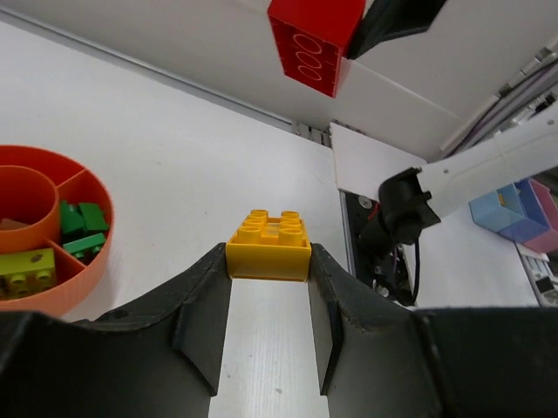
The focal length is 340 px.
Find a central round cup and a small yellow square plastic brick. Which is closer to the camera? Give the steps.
Central round cup: pixel (25, 186), depth ≈ 28.4 cm
Small yellow square plastic brick: pixel (268, 246), depth ≈ 12.6 cm
Depths: 12.6 < 28.4
Answer: small yellow square plastic brick
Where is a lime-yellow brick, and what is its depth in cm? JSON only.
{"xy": [25, 268], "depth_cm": 25.7}
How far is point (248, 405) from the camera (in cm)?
36.0
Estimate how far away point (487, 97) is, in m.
0.71
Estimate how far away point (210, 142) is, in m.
0.55
